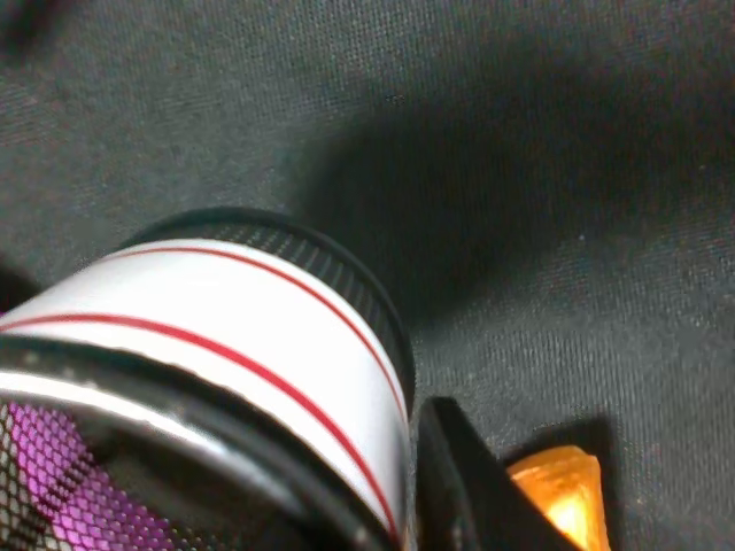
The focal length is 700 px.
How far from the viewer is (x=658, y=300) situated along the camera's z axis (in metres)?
0.241

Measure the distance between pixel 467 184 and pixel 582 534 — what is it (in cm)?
11.8

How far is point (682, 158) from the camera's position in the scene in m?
0.233

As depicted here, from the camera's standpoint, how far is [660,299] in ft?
0.790

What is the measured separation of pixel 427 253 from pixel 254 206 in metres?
0.063

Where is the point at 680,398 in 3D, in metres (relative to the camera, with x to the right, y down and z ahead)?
(0.109, 0.044, 0.246)

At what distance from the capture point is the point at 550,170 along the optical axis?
237 mm

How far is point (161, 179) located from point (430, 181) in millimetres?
95

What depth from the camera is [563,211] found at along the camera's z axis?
23.9cm

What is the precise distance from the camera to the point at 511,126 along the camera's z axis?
23.6 cm

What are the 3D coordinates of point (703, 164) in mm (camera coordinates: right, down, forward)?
(111, -35, 233)

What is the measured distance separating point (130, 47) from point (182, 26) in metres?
0.020

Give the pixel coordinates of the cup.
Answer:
(230, 344)

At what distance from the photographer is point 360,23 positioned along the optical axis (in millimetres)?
233

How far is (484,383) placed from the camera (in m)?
0.250
